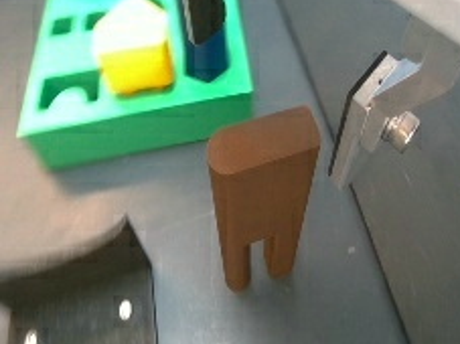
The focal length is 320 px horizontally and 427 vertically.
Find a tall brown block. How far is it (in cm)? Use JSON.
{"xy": [262, 170], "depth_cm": 17.1}
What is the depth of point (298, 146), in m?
0.17
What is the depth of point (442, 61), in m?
0.08
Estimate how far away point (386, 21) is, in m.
0.33
